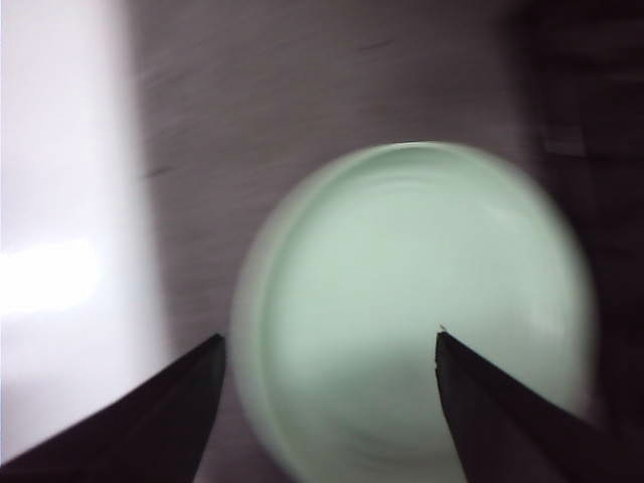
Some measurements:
does the point at 592,248 exceed 100 mm in distance from the camera

Yes.

Is it the case that the point at 126,400 lies farther from the camera than the point at 171,56?

No.

What's the camera depth reading for the point at 169,342? A rough figure will do.

242 mm.

When you look at this picture and think about how far things are from the camera, which would you say is nearer, the point at 247,416 or the point at 347,39?

The point at 247,416.

What depth does the camera see the point at 433,396 at? A rough figure will do.

264 mm.

For the log: distance between the point at 433,396 and the point at 169,342? A rough figure will do.

151 mm.

From the point at 347,39, how far is the point at 126,400? A rough figure will do.

254 mm.

How far does the point at 592,248 sit from the point at 247,416? A rough figure will do.

233 mm.

